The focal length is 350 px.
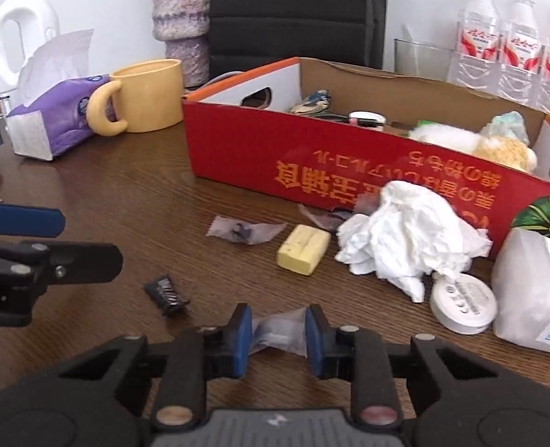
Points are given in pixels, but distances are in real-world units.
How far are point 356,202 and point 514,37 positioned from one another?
1.172 ft

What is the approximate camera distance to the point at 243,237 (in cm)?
22.3

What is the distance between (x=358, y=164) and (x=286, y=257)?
3.03 inches

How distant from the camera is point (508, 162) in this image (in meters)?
0.215

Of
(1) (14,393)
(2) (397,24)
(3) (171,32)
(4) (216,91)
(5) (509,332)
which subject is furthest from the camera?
(3) (171,32)

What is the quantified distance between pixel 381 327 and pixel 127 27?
0.838 meters

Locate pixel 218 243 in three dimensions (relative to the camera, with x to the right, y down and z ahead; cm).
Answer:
(-3.8, 1.3, 23.0)

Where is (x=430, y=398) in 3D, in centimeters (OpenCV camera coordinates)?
(3.5, 3.9, 6.5)

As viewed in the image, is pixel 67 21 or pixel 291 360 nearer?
pixel 291 360

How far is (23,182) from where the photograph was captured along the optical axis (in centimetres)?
31.5

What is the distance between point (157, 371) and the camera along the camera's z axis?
0.084m

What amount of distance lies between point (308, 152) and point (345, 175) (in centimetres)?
2.9

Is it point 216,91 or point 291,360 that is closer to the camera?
point 291,360

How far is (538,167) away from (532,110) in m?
0.071

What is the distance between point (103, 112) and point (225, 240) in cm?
24.9

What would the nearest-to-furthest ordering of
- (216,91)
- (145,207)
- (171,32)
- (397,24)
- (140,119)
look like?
(145,207), (216,91), (140,119), (397,24), (171,32)

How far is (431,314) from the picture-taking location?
17.7 cm

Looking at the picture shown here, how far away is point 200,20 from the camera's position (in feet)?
1.662

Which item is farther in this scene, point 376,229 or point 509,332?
point 376,229

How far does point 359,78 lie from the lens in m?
0.399

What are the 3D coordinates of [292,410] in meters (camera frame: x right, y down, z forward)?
(0.003, 0.034, 0.057)

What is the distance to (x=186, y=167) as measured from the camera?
0.319 meters

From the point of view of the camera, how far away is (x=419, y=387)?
2.92 inches
